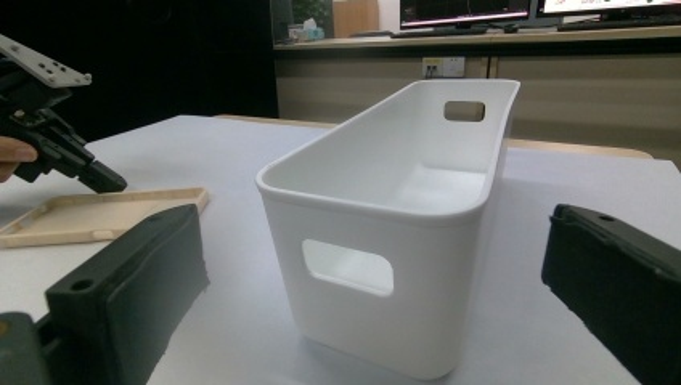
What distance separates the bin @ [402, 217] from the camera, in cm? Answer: 11.8 cm, roughly.
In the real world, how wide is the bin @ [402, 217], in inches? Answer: I'd estimate 3.5 in.
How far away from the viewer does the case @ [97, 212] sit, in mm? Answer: 351 mm.
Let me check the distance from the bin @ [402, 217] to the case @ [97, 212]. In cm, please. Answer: Straight line: 35.4 cm.
